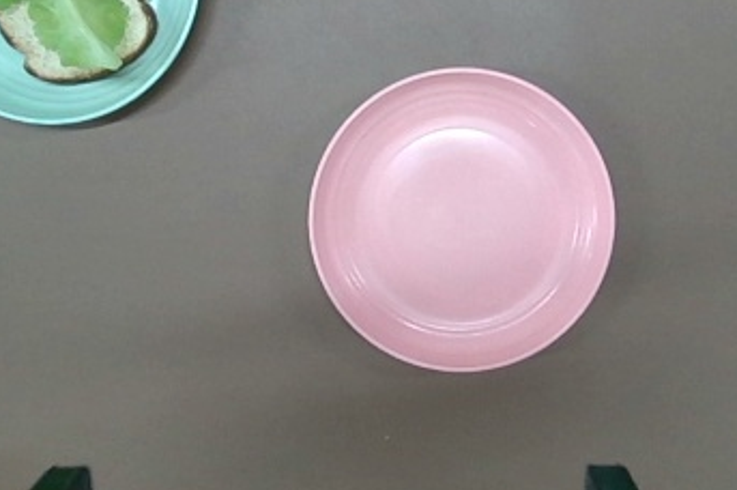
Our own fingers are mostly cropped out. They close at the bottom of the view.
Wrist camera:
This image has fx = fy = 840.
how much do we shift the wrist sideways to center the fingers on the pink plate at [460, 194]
5.5 cm to the right
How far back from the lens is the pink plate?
55.9 cm
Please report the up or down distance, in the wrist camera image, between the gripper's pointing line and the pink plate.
1.2 cm up
